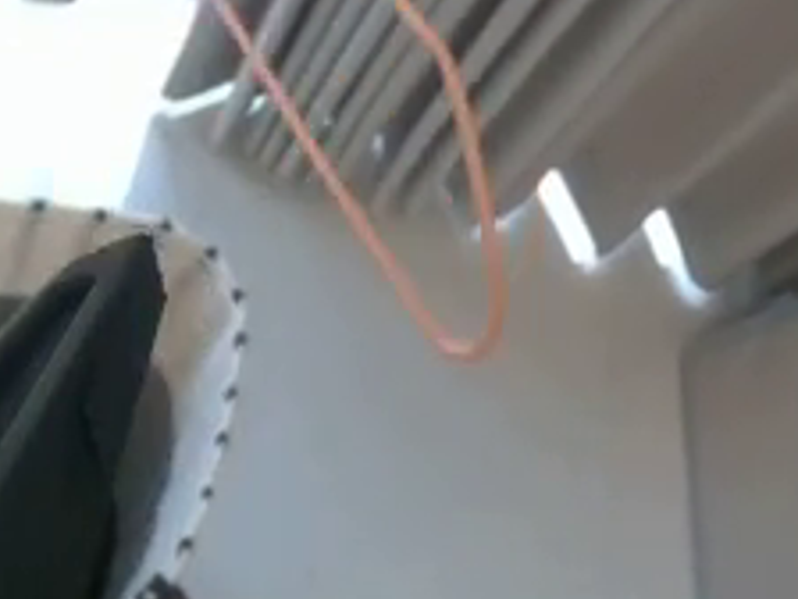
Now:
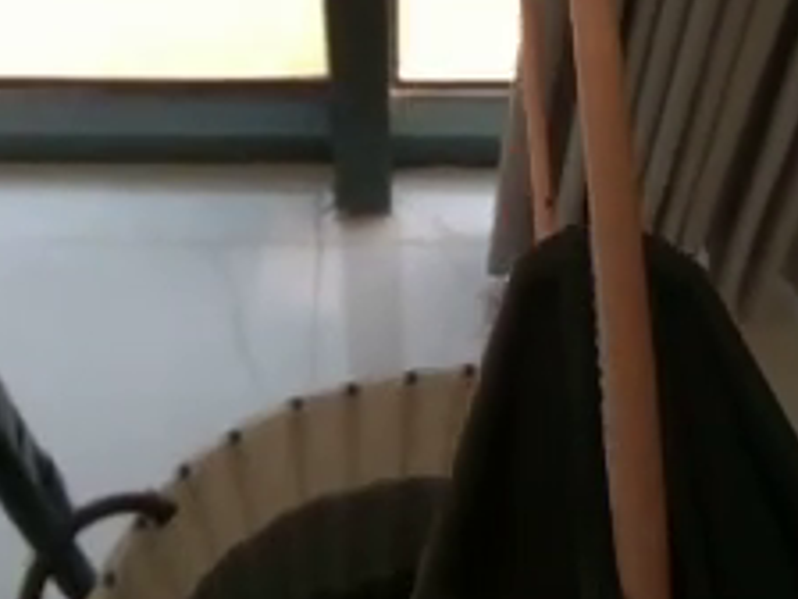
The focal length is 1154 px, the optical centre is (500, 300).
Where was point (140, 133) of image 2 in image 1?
out of view
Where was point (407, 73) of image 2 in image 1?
out of view
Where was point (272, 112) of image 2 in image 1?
out of view
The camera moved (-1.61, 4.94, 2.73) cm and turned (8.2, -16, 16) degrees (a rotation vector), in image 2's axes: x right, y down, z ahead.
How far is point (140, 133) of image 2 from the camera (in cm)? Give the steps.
Same point in image 1: out of view, so can't triangulate
Estimated depth ~ 125.7 cm
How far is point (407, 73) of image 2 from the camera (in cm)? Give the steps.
Same point in image 1: out of view, so can't triangulate
Estimated depth ~ 130.5 cm
